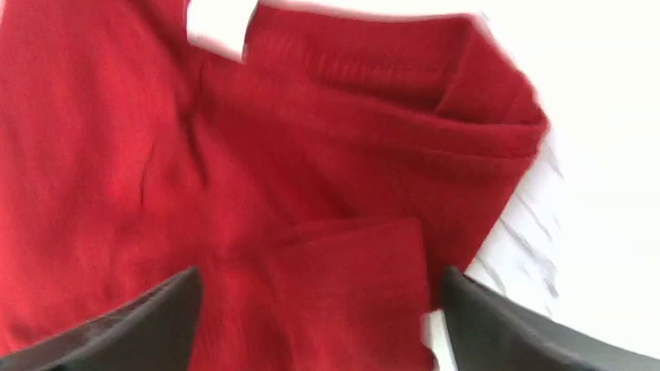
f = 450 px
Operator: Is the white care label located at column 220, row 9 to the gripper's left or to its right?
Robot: The side of the gripper that the white care label located at column 220, row 9 is on is the left.
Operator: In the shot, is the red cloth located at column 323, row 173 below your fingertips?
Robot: No.
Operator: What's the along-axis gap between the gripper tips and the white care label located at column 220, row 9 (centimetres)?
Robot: The white care label located at column 220, row 9 lies ahead of the gripper tips, along the gripper axis, by 8.9 centimetres.
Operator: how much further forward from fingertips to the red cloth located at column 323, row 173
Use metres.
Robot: The forward distance from the fingertips along the approach axis to the red cloth located at column 323, row 173 is 0.039 metres.
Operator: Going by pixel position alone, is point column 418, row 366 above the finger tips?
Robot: No.
